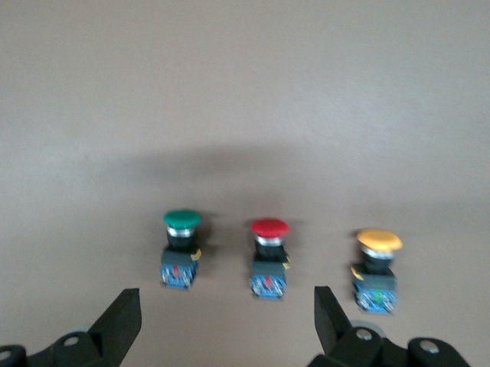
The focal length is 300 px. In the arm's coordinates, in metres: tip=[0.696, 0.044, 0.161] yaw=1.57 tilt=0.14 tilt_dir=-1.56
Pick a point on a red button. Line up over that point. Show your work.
Red button: pixel (269, 228)
Spot straight below the gripper: (253, 227)
Error right in the image ≈ 0.016 m
Error up in the image ≈ -0.001 m
Image right, in the arm's axes = (cos(yaw), sin(yaw)) = (cos(1.57), sin(1.57)) = (0.001, 1.000)
Image up, in the arm's axes = (-sin(yaw), cos(yaw)) = (-1.000, 0.001)
Move = error right · image right + error up · image up = 0.016 · (0.001, 1.000) + (-0.001) · (-1.000, 0.001) = (0.001, 0.016) m
Goal = tip + move = (0.696, 0.044) + (0.001, 0.016) = (0.697, 0.060) m
Distance to move = √(0.001² + 0.016²) = 0.016 m
Lined up before the move (within 0.02 m)? 0.016 < 0.02, so yes
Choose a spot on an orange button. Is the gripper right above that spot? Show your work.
Orange button: pixel (378, 241)
Spot straight below the gripper: (253, 227)
Error right in the image ≈ 0.122 m
Error up in the image ≈ -0.013 m
Image right, in the arm's axes = (cos(yaw), sin(yaw)) = (cos(1.57), sin(1.57)) = (0.001, 1.000)
Image up, in the arm's axes = (-sin(yaw), cos(yaw)) = (-1.000, 0.001)
Move = error right · image right + error up · image up = 0.122 · (0.001, 1.000) + (-0.013) · (-1.000, 0.001) = (0.013, 0.122) m
Goal = tip + move = (0.696, 0.044) + (0.013, 0.122) = (0.709, 0.166) m
Distance to move = √(0.013² + 0.122²) = 0.123 m
Lined up (within 0.02 m)? 0.123 ≥ 0.02, so no
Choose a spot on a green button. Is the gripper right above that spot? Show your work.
Green button: pixel (182, 219)
Spot straight below the gripper: (253, 227)
Error right in the image ≈ -0.074 m
Error up in the image ≈ 0.008 m
Image right, in the arm's axes = (cos(yaw), sin(yaw)) = (cos(1.57), sin(1.57)) = (0.001, 1.000)
Image up, in the arm's axes = (-sin(yaw), cos(yaw)) = (-1.000, 0.001)
Move = error right · image right + error up · image up = -0.074 · (0.001, 1.000) + 0.008 · (-1.000, 0.001) = (-0.008, -0.074) m
Goal = tip + move = (0.696, 0.044) + (-0.008, -0.074) = (0.688, -0.030) m
Distance to move = √((-0.008)² + (-0.074)²) = 0.074 m
Lined up (within 0.02 m)? 0.074 ≥ 0.02, so no
